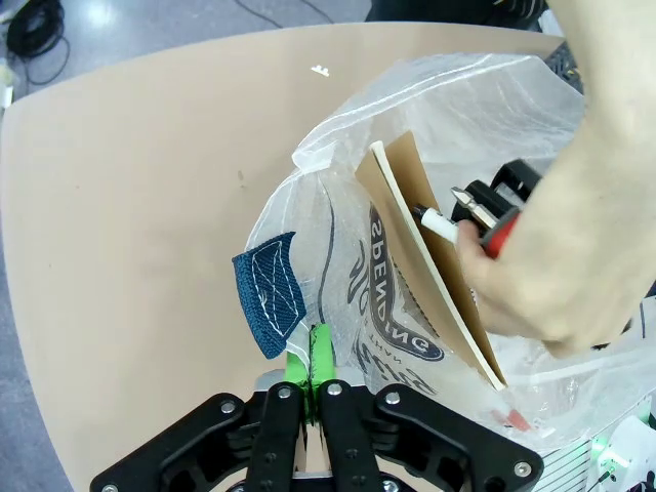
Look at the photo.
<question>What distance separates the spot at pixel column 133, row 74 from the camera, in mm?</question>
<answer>354</answer>
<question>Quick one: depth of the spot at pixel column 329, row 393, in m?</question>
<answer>0.108</answer>
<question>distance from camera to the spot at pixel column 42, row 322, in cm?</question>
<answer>33.6</answer>
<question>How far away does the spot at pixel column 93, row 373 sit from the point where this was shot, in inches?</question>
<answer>13.6</answer>
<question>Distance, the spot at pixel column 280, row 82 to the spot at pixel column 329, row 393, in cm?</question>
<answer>35.5</answer>
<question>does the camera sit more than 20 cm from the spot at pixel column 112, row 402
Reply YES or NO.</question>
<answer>YES</answer>
